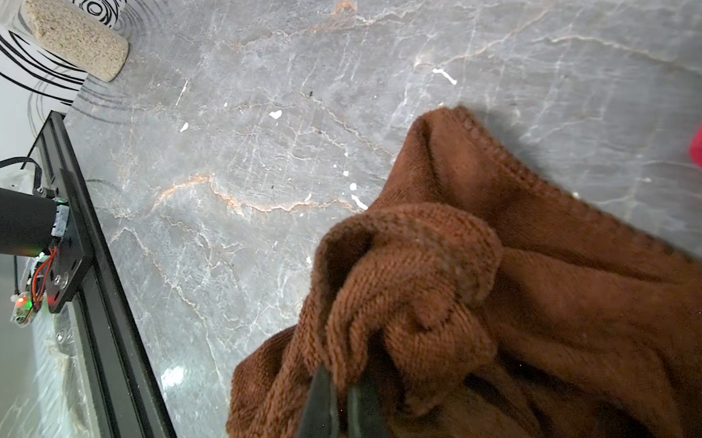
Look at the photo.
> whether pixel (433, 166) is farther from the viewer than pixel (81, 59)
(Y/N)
N
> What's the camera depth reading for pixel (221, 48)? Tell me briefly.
Pixel (221, 48) sits about 27.2 centimeters away.
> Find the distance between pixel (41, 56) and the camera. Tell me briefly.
About 47.1 centimeters.
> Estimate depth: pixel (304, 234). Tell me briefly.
Close to 17.5 centimeters.
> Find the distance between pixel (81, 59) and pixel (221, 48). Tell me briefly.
Around 24.8 centimeters, point to point.
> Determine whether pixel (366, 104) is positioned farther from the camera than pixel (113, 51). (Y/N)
N
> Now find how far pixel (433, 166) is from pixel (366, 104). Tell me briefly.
Approximately 6.2 centimeters.
